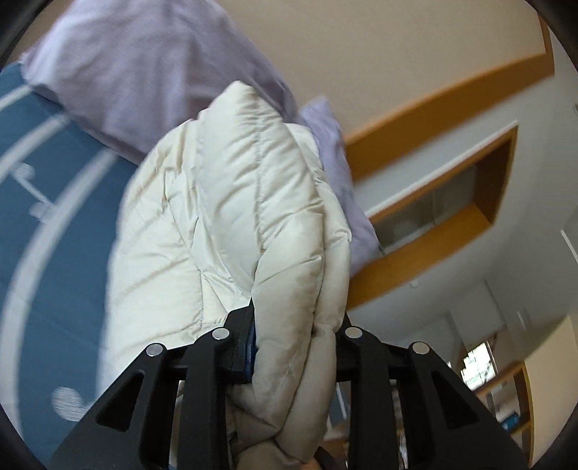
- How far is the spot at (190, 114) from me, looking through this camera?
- 321 millimeters.
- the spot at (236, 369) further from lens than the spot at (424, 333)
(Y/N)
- N.
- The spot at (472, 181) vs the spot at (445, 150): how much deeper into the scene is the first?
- 510 millimeters.
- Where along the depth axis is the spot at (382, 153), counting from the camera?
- 667 millimeters.
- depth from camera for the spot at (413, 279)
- 1524 millimeters.
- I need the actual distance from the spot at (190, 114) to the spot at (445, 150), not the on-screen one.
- 913 millimeters.
